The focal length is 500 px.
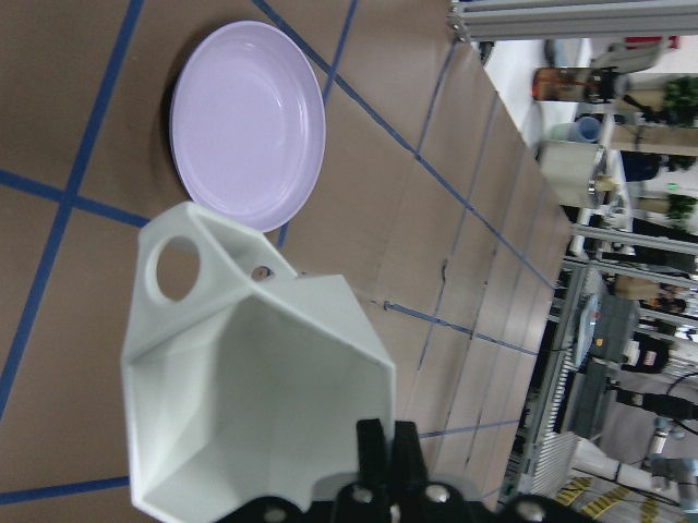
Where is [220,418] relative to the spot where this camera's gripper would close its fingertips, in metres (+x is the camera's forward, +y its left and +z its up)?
(0.016, 0.058, 0.003)

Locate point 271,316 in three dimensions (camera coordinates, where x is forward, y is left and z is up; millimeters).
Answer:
(185, 30, -20)

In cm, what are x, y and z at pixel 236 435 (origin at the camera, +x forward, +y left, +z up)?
(17.7, 4.1, -6.1)

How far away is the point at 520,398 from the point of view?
5.629 ft

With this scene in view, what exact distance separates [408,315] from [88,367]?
1.862 ft

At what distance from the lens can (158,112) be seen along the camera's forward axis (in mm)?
424

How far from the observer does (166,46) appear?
41.6 cm

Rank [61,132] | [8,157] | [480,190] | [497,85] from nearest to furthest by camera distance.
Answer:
[8,157] < [61,132] < [480,190] < [497,85]

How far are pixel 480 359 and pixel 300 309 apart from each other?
121.2 centimetres

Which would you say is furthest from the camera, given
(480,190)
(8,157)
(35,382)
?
(480,190)

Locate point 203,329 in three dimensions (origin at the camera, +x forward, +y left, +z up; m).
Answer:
(0.175, 0.052, -0.024)

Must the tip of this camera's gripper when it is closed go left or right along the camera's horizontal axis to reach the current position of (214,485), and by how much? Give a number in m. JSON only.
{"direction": "left", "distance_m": 0.055}

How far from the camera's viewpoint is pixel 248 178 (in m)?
0.513

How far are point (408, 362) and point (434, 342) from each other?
0.100 meters

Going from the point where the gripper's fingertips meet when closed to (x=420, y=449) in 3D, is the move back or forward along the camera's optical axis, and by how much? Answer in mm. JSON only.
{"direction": "back", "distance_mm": 24}

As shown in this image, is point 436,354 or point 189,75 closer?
point 189,75

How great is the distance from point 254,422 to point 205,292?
6.9 centimetres

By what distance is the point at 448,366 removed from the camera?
110.9 centimetres

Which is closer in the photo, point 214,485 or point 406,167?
point 214,485

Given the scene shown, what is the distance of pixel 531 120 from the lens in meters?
1.377

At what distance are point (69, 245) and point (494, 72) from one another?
3.207 ft

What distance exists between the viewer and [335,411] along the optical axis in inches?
7.01

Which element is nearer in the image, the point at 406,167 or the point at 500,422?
the point at 406,167

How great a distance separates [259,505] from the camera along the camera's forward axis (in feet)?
0.346

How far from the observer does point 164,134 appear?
0.432 metres

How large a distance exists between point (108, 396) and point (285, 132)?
31.0 cm

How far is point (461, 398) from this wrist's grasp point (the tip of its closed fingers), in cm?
113.1
